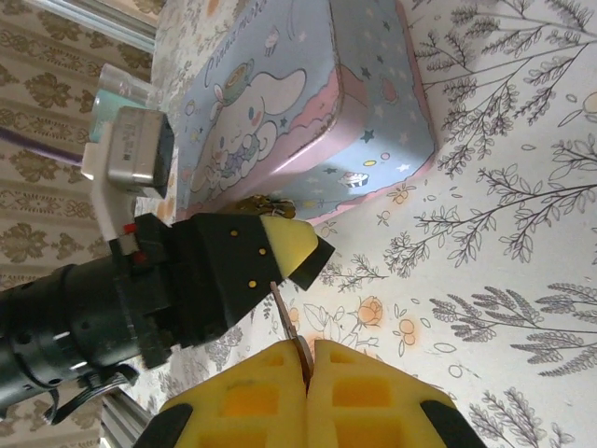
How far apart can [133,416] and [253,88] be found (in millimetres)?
517

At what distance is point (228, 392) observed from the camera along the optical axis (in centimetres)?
6.9

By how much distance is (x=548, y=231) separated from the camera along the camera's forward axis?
15.0 cm

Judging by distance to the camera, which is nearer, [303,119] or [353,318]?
[303,119]

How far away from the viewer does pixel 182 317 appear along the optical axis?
15.1cm

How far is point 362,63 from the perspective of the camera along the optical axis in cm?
15.8

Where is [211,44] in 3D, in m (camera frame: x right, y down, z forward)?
(-0.116, -0.233, 0.472)

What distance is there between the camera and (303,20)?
0.17 metres

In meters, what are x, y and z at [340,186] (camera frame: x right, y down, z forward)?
(0.022, -0.020, 0.196)

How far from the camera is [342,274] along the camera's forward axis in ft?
0.78

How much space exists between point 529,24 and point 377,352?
182 mm

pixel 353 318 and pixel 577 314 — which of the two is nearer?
pixel 577 314

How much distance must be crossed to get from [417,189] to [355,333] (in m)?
0.09

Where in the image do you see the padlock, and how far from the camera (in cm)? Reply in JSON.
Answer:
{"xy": [264, 203], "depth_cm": 19.8}

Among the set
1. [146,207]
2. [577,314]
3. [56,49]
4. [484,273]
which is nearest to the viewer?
[577,314]

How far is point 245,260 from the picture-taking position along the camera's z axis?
161 mm

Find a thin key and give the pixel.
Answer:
[286,317]

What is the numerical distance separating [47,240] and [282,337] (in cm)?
54.8

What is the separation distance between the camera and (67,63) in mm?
687
